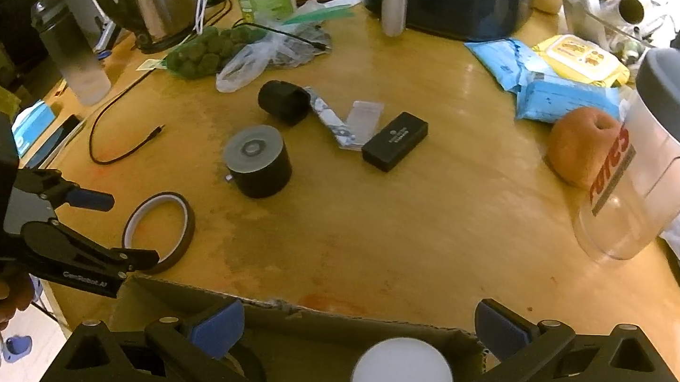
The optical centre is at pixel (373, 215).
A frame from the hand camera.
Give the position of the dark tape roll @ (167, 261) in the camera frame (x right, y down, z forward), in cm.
(-17.7, 4.1, 28.7)

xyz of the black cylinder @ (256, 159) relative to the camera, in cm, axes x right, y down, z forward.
(-9.3, -5.1, 30.0)

